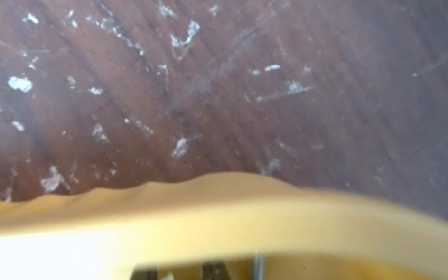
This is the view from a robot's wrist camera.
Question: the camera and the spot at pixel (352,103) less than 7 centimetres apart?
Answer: no

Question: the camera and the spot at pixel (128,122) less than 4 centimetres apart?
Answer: no

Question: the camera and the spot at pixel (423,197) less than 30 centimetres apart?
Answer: yes

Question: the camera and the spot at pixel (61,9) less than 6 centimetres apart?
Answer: no

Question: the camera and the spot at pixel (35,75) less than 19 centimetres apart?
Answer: yes

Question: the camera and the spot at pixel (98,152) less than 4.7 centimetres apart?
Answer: no

